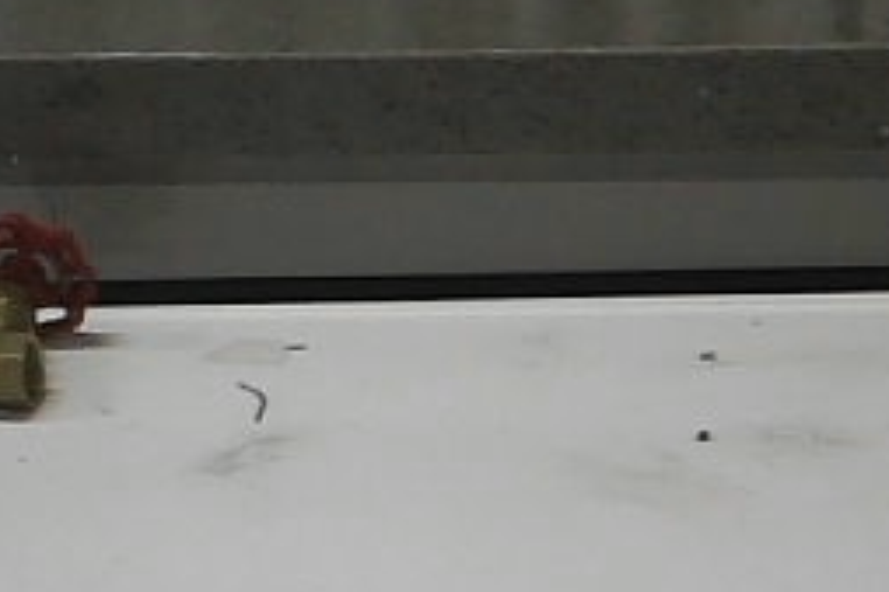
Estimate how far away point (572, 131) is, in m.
0.63
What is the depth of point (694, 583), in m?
0.47
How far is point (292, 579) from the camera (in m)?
0.47
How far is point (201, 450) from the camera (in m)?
0.55
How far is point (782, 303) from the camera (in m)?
0.66
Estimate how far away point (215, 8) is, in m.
1.25
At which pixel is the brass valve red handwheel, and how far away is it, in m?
(5, 267), 0.602 m
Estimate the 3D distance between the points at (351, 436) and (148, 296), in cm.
15.3
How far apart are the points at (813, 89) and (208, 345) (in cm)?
23.7
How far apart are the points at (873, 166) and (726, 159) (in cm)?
5.6
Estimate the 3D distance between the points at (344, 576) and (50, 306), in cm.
20.9
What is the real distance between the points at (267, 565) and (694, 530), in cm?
12.1
